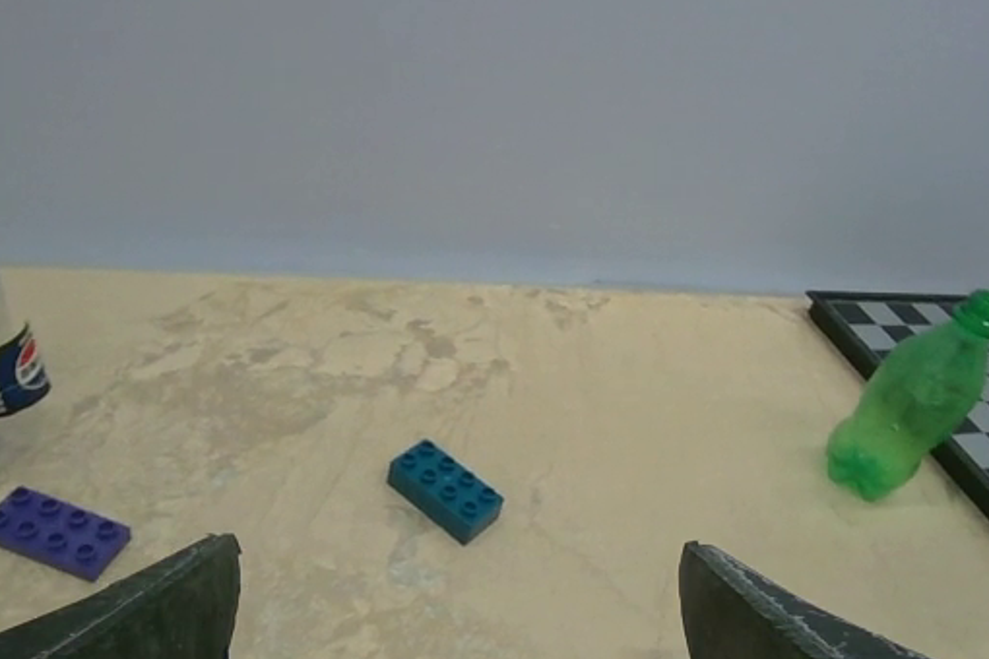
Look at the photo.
**To set a cup down right next to the bottle seen at (924,388), which side of the image should it go on, right or left?
A) left
B) right**
B

**Which is horizontally closer to the image's right edge, the blue brick seen at (458,501) or the green cap seen at (984,314)?
A) the green cap
B) the blue brick**
A

**Would a leftward swipe starting at the bottle seen at (924,388), as seen by the camera, head toward the blue brick seen at (458,501)?
A) yes
B) no**
A

**If this photo were printed across a two-page spread, which page would the green cap seen at (984,314) be on, right or left?
A) left
B) right**
B

